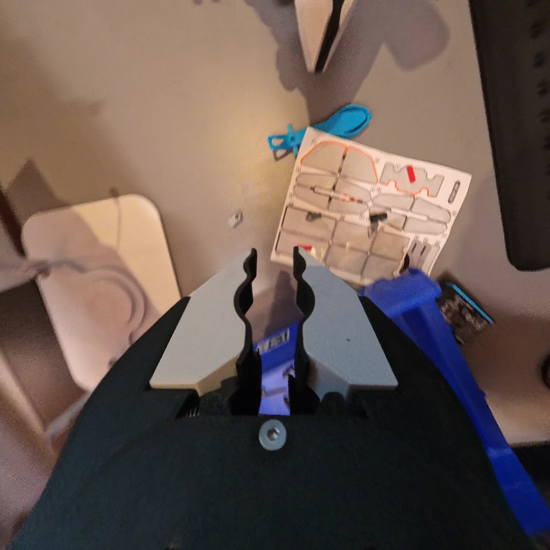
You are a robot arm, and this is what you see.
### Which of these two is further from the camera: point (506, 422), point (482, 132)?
Point (506, 422).

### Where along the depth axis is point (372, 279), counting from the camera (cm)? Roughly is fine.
25 cm.

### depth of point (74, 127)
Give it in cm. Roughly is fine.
24 cm.

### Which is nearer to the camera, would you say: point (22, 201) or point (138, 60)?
Point (138, 60).

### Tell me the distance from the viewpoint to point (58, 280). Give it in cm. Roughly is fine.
27 cm.

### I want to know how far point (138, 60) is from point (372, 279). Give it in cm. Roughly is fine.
32 cm.

